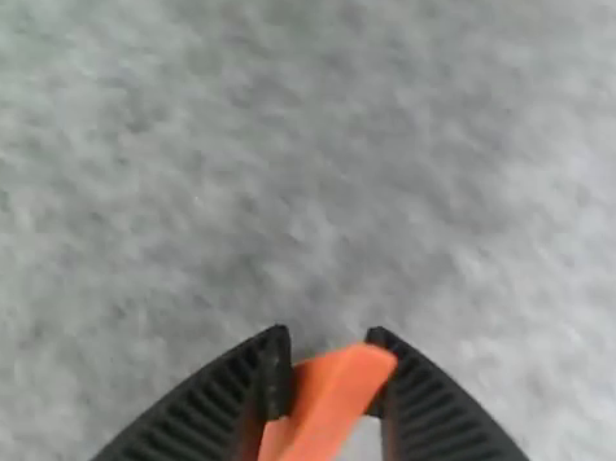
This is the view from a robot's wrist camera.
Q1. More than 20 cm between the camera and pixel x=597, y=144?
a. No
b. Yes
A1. a.

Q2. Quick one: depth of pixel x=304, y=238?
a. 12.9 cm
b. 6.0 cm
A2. a.

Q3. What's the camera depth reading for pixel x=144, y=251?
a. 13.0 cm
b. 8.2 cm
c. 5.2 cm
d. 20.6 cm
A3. a.

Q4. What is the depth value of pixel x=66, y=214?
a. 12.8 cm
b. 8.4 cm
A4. a.

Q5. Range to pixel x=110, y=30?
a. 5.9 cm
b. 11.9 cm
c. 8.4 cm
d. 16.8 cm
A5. b.

